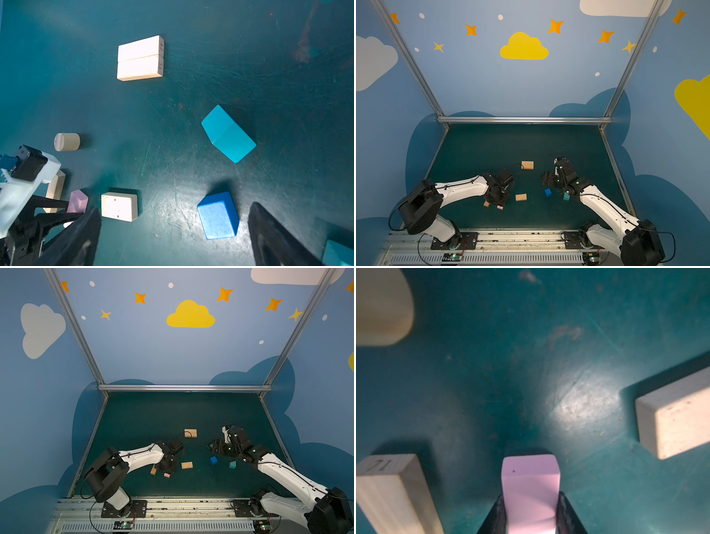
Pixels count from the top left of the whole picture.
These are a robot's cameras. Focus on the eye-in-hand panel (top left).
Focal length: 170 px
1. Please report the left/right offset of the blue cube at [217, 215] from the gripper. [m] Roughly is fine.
0.05 m right, approximately.
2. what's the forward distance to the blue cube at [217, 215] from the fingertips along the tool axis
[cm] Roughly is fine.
4 cm along the approach axis.
